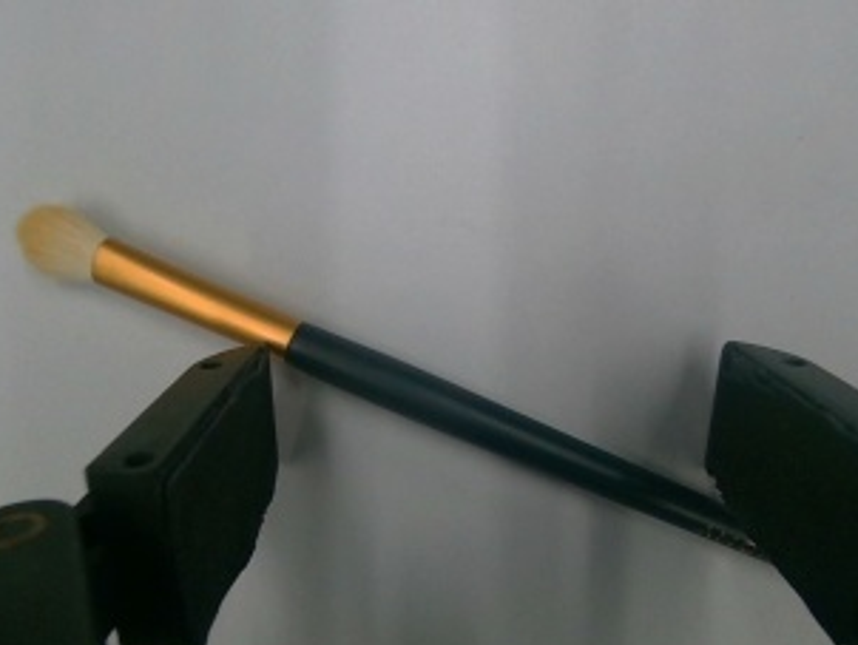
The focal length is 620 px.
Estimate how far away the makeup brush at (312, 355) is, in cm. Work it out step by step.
Physical size ≈ 13.6 cm
Edge pixels: (21, 225), (758, 555)
Apparent size = sqrt((758 - 21)^2 + (555 - 225)^2) = 808 px
Depth = focal length * physical size / apparent size = 620 * 13.6 / 808 = 10.4 cm
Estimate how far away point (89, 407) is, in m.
0.11
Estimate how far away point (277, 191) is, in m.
0.11
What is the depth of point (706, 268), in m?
0.10
